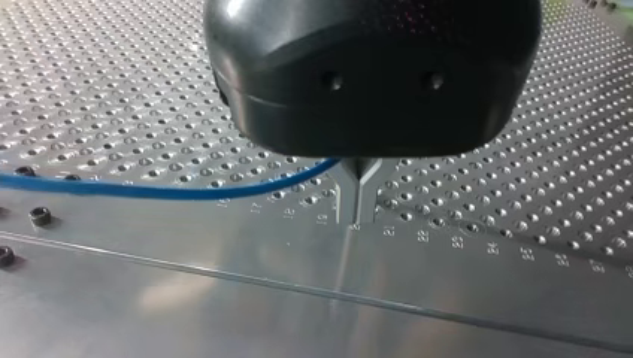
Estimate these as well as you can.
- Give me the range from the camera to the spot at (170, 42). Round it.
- It's 45 cm away.
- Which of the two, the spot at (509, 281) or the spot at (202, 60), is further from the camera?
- The spot at (202, 60) is further.
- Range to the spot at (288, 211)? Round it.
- About 27 cm from the camera.
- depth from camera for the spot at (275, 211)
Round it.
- Its depth is about 27 cm.
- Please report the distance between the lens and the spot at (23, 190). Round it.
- It's about 26 cm away.
